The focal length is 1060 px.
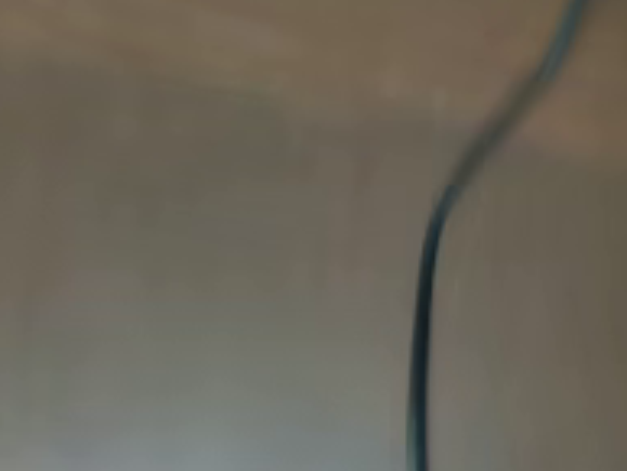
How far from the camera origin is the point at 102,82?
43.6cm

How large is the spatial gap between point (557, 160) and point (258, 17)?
0.13 m

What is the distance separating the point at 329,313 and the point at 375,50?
4.18 inches

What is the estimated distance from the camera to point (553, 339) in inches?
15.37

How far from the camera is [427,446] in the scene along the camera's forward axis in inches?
15.38

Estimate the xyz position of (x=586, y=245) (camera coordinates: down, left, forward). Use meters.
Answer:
(0.004, -0.105, 0.395)

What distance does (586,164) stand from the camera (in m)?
0.40

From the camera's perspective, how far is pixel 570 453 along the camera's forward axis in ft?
1.25

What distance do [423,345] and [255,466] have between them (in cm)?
7.7

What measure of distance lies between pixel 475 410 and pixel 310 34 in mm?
162

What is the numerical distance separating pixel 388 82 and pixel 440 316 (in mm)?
95

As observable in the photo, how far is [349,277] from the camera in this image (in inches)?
16.02

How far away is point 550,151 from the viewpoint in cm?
40.4

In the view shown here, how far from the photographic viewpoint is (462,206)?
1.329 ft

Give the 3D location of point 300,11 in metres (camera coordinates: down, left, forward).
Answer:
(-0.090, 0.003, 0.429)

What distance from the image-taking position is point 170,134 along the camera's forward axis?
1.404 ft

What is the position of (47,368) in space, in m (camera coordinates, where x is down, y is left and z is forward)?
(0.050, 0.098, 0.418)
